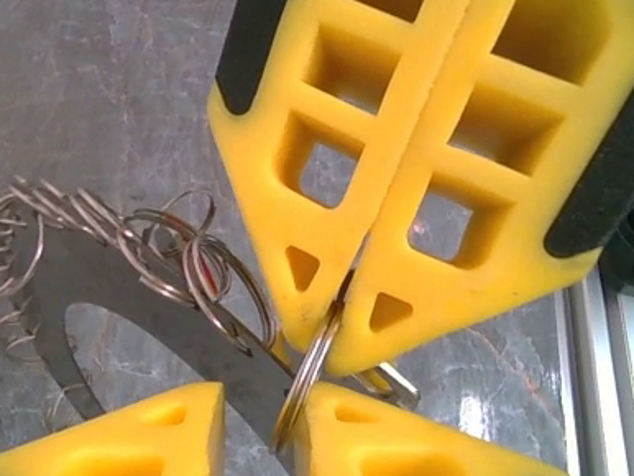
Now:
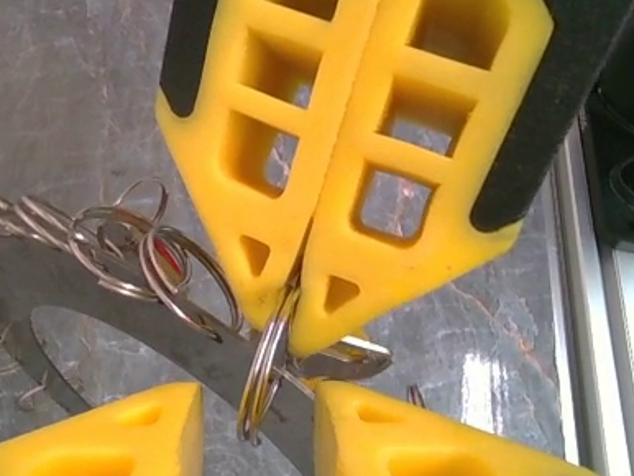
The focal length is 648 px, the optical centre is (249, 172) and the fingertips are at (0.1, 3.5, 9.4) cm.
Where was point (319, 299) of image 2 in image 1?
[365, 317]
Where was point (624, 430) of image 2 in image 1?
[629, 472]
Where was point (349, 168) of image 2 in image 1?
[415, 180]
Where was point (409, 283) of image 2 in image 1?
[469, 307]
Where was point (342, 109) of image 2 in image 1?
[415, 116]
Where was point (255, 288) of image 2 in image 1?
[299, 302]
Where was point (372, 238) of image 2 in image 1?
[430, 258]
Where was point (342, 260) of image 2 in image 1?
[396, 278]
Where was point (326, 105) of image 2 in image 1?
[397, 112]
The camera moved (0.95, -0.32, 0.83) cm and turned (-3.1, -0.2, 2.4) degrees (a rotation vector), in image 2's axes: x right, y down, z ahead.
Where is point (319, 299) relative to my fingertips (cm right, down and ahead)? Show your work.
Match in image 1: (365, 317)
Lens distortion: small
With the camera's turn undone = (365, 317) rotated by (3.1, 0.2, -2.4) degrees = (371, 276)
Shift in x = 371 − 319 = 52 px
Pixels from centre = 371 − 249 = 122 px
Depth = (focal length × move right − pixels from centre × move ahead) / shift = (648 × 0.95 − 122 × 0.83) / 52 = (615.6 − 101.26) / 52 = 514.34 / 52 = 9.9 cm
Right of the camera = (x − centre x) × depth / focal length = (319 − 249) × 9.9 / 648 = 1.1 cm
Down from the camera = (y − centre y) × depth / focal length = (299 − 172) × 9.9 / 648 = 1.9 cm
From the fingertips = (right, down, depth) − fingertips = (1.1, 1.9, 9.9) − (0.1, 3.5, 9.4) = (1.0, -1.6, 0.5) cm
Would the fingertips close on that exact spot? maybe
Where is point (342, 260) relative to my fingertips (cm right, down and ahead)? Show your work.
Match in image 1: (396, 278)
Lens distortion: small
With the camera's turn undone = (396, 278) rotated by (3.1, 0.2, -2.4) degrees = (401, 236)
Shift in x = 401 − 342 = 59 px
Pixels from centre = 401 − 249 = 152 px
Depth = (focal length × move right − pixels from centre × move ahead) / shift = (648 × 0.95 − 152 × 0.83) / 59 = (615.6 − 126.16) / 59 = 489.44 / 59 = 8.3 cm
Right of the camera = (x − centre x) × depth / focal length = (342 − 249) × 8.3 / 648 = 1.2 cm
Down from the camera = (y − centre y) × depth / focal length = (260 − 172) × 8.3 / 648 = 1.1 cm
From the fingertips = (right, down, depth) − fingertips = (1.2, 1.1, 8.3) − (0.1, 3.5, 9.4) = (1.1, -2.4, -1.1) cm
Would the fingertips close on that exact spot? no
